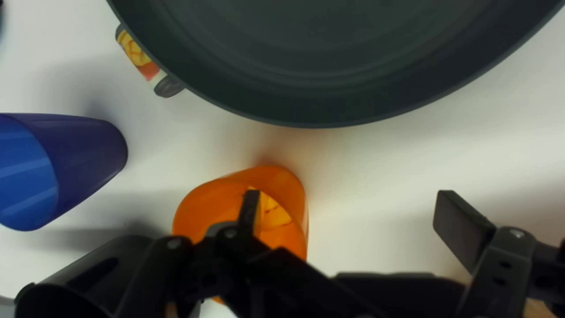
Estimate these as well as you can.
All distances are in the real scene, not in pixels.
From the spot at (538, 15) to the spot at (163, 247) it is 173mm.
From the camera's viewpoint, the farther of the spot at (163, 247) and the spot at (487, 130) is the spot at (487, 130).
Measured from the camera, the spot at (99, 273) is 229mm away.
